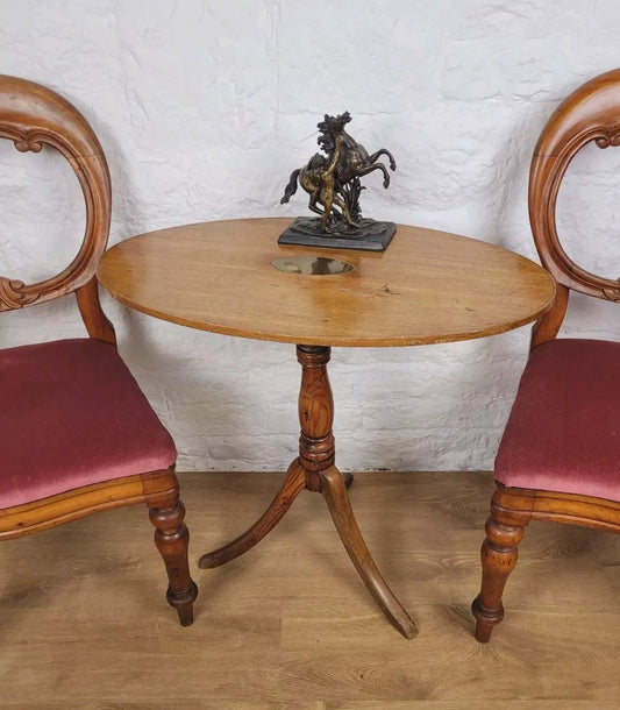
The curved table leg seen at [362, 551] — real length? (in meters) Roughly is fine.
It's about 0.4 metres long.

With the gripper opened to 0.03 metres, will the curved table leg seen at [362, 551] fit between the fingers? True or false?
false

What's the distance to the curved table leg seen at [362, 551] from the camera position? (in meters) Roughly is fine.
I'd estimate 2.5 metres.

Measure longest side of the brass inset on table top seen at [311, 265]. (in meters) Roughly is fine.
Somewhere around 0.2 metres.

